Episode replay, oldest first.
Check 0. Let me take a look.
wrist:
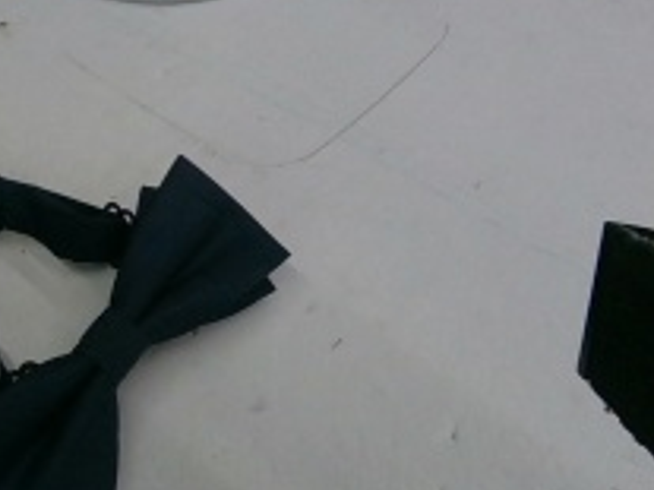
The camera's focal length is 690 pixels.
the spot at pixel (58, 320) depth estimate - 8 inches
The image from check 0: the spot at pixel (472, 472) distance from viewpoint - 8 inches
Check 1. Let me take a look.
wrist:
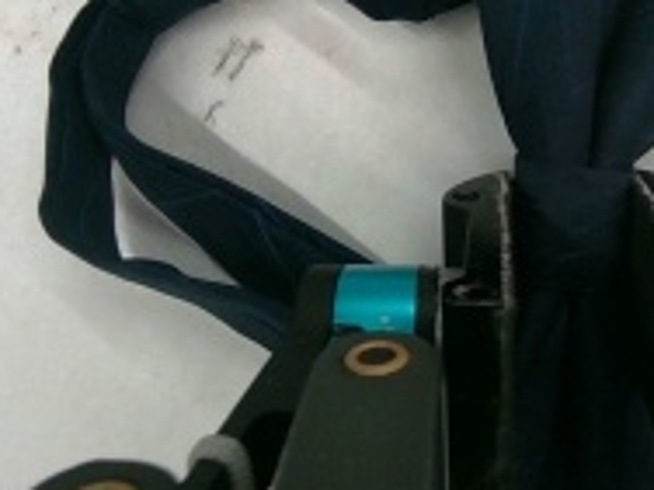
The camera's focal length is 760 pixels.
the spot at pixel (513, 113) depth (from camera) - 4 inches
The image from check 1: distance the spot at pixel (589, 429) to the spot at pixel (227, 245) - 2 inches
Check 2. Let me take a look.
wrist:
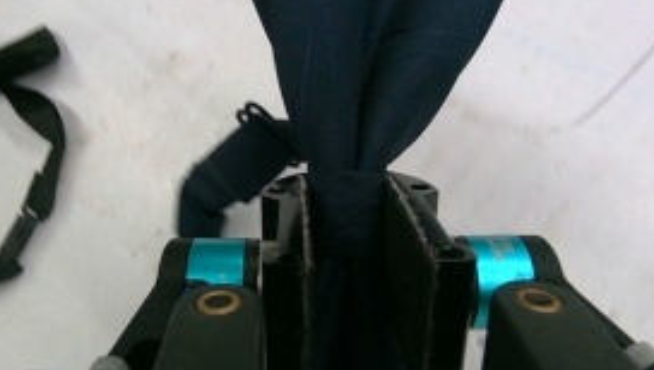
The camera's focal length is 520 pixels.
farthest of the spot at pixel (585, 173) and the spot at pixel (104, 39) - The spot at pixel (104, 39)
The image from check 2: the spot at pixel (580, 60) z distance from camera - 8 inches
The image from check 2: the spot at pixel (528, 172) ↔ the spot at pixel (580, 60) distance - 2 inches
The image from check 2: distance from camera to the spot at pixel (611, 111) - 7 inches
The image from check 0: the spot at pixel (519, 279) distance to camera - 10 inches
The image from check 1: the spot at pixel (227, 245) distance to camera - 4 inches
